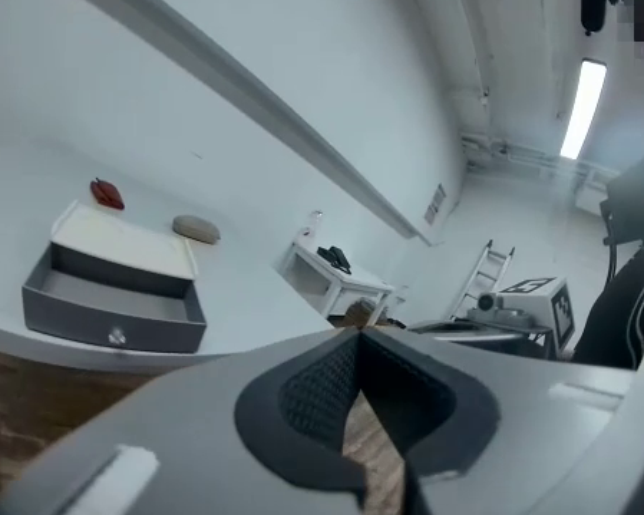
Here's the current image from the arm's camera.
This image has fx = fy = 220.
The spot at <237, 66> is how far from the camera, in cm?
Approximately 76.7 centimetres.

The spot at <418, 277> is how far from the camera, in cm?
Approximately 299.0 centimetres.

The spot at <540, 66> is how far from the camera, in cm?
Approximately 79.1 centimetres.

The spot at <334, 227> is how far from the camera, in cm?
Approximately 171.3 centimetres.

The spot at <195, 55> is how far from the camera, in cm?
Approximately 69.4 centimetres.

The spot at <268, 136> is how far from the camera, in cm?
Approximately 110.2 centimetres.

